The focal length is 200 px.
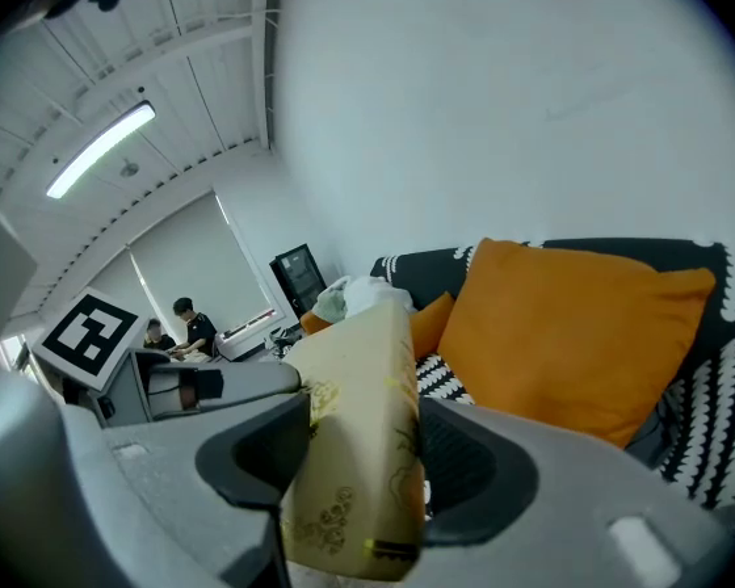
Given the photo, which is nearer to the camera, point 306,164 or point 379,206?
point 379,206

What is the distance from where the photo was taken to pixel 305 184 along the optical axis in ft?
6.650

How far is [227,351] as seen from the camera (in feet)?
8.256

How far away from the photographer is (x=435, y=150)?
22.40 inches

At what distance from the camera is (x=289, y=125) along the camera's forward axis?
59.28 inches

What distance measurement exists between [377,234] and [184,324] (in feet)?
10.804

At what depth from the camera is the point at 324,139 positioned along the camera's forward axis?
3.765 ft

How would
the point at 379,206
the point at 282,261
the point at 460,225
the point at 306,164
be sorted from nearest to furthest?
the point at 460,225 → the point at 379,206 → the point at 306,164 → the point at 282,261

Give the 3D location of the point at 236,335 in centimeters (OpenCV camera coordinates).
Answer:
(-192.9, 60.4, 257.8)

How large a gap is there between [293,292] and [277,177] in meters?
1.790

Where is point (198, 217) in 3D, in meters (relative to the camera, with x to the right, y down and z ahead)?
(-2.521, -1.173, 2.338)

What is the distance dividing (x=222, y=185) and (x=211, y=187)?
167 mm

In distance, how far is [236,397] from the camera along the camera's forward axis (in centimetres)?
10.6

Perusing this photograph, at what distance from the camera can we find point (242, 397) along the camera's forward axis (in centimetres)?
10.7

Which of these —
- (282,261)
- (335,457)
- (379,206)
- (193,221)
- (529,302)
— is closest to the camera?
(335,457)

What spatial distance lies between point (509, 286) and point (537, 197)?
0.844 feet

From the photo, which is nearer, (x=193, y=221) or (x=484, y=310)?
(x=484, y=310)

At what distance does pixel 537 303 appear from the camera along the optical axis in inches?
11.47

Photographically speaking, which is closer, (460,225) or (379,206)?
(460,225)

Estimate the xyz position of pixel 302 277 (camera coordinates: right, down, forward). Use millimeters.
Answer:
(-725, -185, 2150)

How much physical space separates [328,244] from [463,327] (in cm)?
221.2

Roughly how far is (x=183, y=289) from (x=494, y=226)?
3695 mm

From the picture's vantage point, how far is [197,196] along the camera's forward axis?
215.5 centimetres
